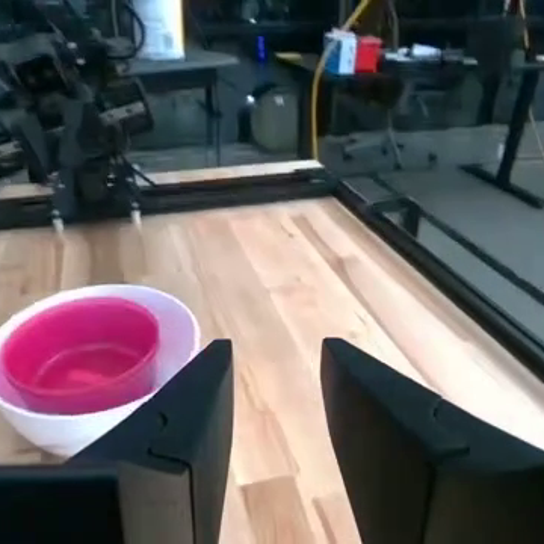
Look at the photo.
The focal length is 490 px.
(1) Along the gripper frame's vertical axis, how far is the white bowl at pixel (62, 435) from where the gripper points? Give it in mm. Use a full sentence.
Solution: Measured in the wrist cam image, the white bowl at pixel (62, 435)'s vertical distance from the end effector's aim line is 159 mm down.
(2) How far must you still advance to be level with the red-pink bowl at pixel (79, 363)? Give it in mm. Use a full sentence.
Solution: The red-pink bowl at pixel (79, 363) lies ahead of the gripper tips, along the gripper axis, by 280 mm.
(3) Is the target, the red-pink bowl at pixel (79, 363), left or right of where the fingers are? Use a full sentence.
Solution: The red-pink bowl at pixel (79, 363) lies to the gripper's left.
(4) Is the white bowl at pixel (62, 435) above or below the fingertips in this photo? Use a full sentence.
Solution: In the photo, the white bowl at pixel (62, 435) is below the fingertips.
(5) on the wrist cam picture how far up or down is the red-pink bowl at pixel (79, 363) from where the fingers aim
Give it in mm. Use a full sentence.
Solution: The end-effector-frame vertical offset from the gripper line to the red-pink bowl at pixel (79, 363) comes out to 169 mm down.
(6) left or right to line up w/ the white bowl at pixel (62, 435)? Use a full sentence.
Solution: Relative to the end effector, the white bowl at pixel (62, 435) falls on the left.
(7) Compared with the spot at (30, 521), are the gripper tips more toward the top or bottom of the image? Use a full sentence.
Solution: The gripper tips are nearer the top of the image than the spot at (30, 521).
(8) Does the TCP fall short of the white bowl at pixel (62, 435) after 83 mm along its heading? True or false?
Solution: True
